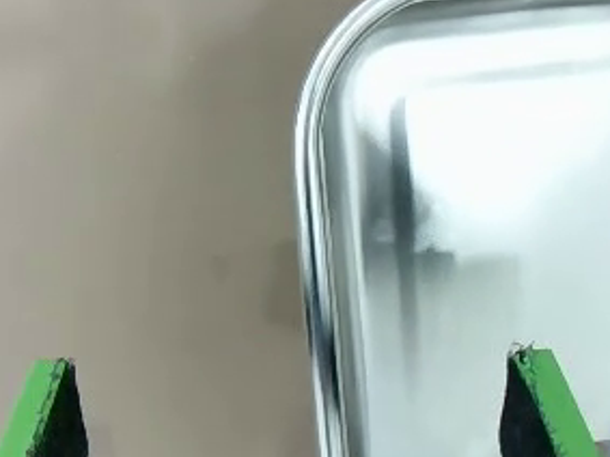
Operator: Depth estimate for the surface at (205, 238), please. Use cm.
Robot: Around 18.6 cm.
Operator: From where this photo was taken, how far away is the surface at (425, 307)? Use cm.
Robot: Around 19.3 cm.
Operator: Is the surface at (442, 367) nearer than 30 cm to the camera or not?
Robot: Yep.
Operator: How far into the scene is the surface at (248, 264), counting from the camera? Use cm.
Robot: Around 18.8 cm.
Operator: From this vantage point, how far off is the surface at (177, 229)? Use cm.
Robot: Around 18.5 cm.
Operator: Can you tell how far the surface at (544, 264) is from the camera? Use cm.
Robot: Around 19.0 cm.
